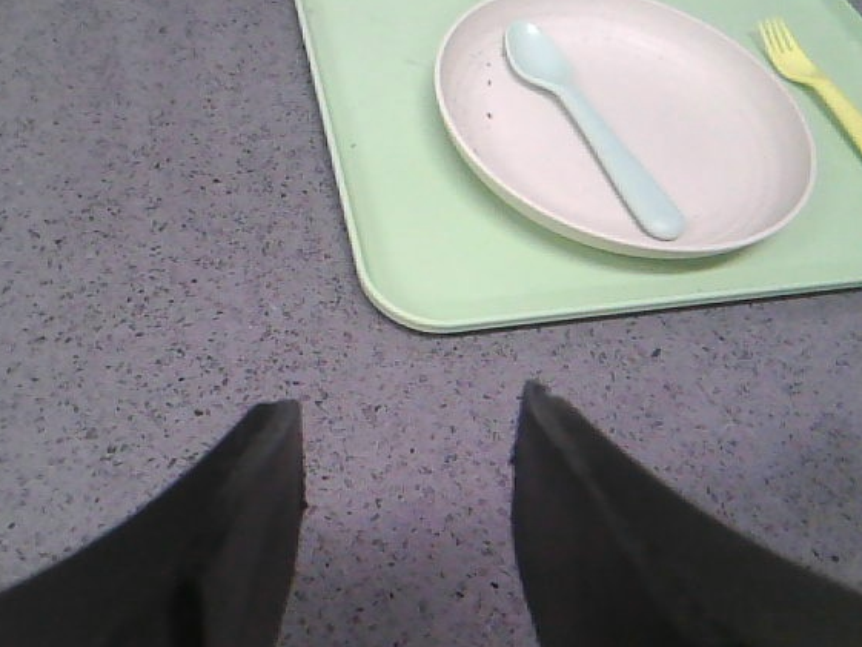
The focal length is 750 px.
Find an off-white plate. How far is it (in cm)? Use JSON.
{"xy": [699, 109], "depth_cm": 42.8}
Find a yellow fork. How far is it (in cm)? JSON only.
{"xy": [792, 60], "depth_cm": 47.8}
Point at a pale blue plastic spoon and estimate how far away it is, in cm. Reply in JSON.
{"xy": [535, 56], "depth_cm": 42.4}
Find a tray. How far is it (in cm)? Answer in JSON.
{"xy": [449, 260], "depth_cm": 34.2}
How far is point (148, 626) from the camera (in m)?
0.06
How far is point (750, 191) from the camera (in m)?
0.39
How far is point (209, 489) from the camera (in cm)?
8.7
